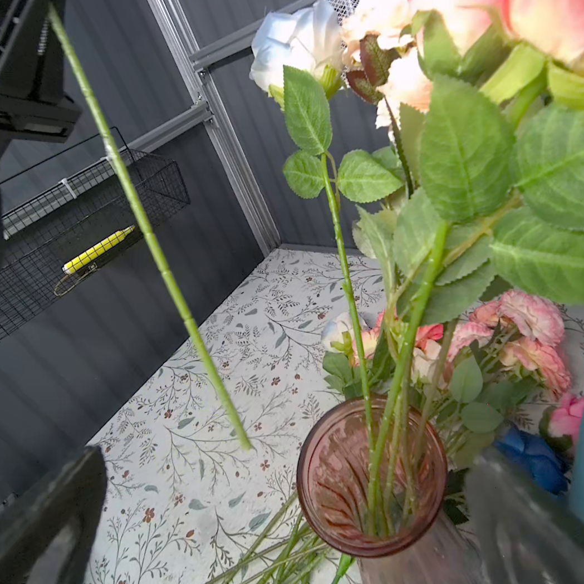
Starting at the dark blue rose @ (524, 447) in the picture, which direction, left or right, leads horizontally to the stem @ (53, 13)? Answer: left
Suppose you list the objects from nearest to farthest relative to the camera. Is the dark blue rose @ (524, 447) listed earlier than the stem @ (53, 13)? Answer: no
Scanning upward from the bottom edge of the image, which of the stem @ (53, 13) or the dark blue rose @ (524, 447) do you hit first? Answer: the dark blue rose
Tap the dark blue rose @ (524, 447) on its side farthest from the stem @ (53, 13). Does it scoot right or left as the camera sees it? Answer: left
